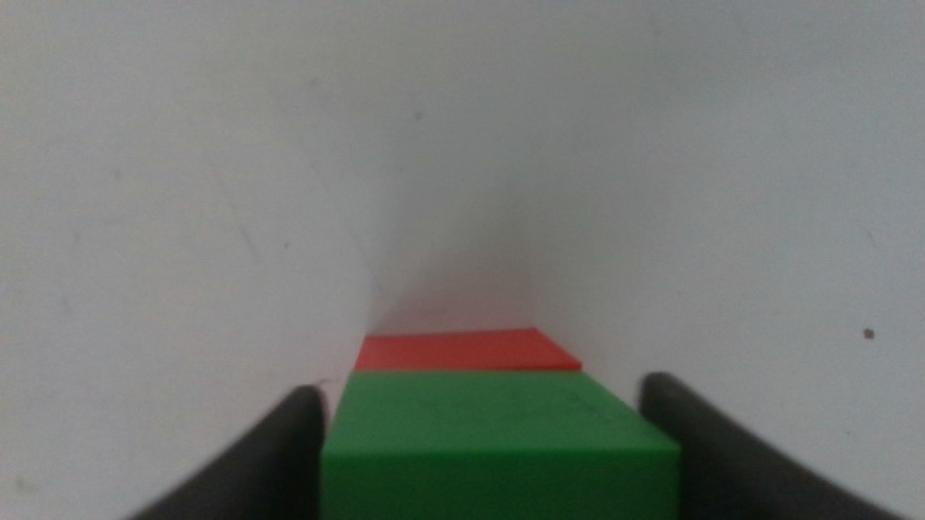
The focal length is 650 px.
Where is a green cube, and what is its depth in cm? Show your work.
Pixel: (492, 442)
Edge pixels: (324, 446), (677, 446)
Apparent size = 677 − 324 = 353 px
Actual size ≈ 5.3 cm
Distance from the camera = focal length × actual size / apparent size = 650 × 5.3 / 353 = 9.8 cm
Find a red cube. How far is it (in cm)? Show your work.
Pixel: (463, 351)
Edge pixels: (362, 349), (564, 349)
Apparent size = 564 − 362 = 202 px
Actual size ≈ 5.5 cm
Distance from the camera = focal length × actual size / apparent size = 650 × 5.5 / 202 = 17.7 cm
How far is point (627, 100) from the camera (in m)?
0.184
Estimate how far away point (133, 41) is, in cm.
17.5
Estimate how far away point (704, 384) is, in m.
0.190
